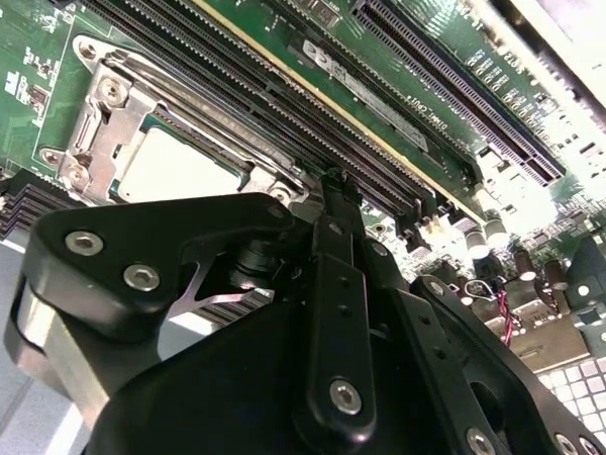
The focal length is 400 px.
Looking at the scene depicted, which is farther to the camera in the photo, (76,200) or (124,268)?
(76,200)

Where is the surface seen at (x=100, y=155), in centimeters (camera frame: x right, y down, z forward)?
(-7.8, -2.8, 15.2)

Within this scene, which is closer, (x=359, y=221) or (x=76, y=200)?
(x=359, y=221)

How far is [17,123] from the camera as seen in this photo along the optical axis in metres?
0.154

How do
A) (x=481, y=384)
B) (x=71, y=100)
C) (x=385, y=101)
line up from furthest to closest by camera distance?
(x=71, y=100) > (x=385, y=101) > (x=481, y=384)

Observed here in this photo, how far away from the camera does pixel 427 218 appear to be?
14.6cm

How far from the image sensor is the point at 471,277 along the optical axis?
185 mm

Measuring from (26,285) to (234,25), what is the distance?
0.067 meters

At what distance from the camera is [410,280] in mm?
191

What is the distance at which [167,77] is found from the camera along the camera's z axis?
0.132m

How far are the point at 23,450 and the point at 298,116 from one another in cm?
17.1

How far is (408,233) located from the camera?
0.151m

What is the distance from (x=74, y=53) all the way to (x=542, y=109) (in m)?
0.155

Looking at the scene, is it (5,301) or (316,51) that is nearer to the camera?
(316,51)

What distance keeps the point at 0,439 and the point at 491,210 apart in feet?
0.704

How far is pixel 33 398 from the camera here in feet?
0.561

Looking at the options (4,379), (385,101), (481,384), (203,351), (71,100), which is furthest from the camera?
(4,379)

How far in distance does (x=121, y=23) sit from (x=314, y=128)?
0.221ft

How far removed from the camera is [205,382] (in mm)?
64

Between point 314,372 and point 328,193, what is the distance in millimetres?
81

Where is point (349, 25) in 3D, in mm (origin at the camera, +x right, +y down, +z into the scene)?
(14, -59, 116)

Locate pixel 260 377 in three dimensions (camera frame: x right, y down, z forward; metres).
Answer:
(-0.007, 0.026, 0.069)

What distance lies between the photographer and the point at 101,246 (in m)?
0.073
